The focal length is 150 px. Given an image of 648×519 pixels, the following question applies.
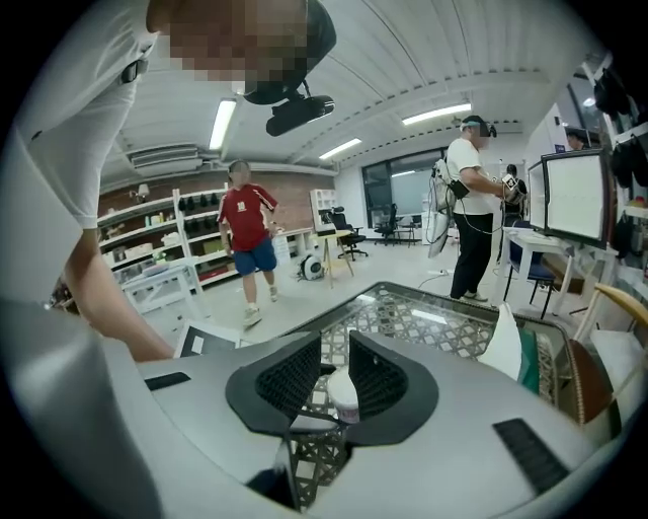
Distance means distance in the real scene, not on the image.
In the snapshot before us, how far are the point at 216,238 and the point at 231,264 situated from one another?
0.655 meters

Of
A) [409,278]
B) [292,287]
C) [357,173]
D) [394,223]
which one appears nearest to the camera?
[409,278]

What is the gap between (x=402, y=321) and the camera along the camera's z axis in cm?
36.6

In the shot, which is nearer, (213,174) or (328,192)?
(213,174)

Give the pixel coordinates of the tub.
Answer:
(342, 394)

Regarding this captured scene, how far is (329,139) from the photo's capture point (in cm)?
289.6

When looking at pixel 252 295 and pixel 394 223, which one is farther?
pixel 394 223

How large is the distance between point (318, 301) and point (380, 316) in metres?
1.511

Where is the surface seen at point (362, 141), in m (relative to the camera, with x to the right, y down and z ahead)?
(0.875, -3.159, 3.504)

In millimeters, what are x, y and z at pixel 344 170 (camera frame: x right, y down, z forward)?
(505, -3113, 5003)

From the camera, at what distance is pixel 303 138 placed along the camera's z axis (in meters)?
3.020

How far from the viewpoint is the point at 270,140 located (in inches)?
110.43

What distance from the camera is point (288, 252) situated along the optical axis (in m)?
4.024

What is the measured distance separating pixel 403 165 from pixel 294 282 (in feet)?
14.665

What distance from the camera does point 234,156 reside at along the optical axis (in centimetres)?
300.7

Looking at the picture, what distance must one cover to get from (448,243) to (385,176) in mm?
2792

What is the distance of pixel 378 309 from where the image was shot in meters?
0.433

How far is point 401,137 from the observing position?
3.238 m
